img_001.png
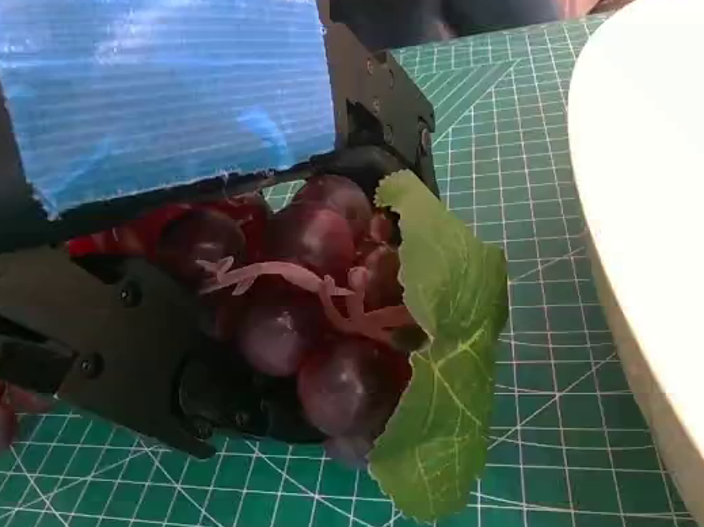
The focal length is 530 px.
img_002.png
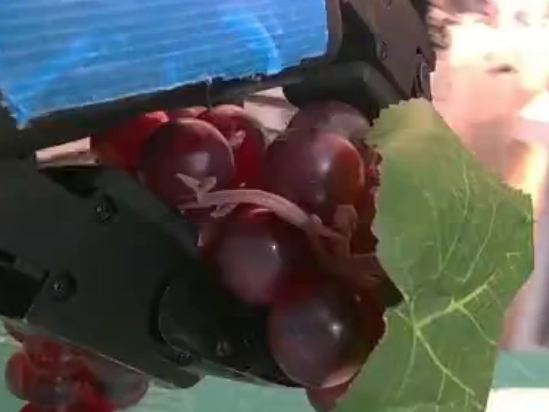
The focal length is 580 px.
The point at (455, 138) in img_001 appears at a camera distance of 236 millimetres.
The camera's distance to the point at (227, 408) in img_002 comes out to 380 millimetres.
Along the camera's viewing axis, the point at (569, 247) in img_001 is 170 millimetres out.
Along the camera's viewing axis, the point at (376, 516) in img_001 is 121 millimetres out.
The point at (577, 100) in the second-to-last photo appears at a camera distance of 121 millimetres.
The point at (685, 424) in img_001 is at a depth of 65 millimetres.
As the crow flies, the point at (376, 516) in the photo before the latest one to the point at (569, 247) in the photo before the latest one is 102 millimetres.
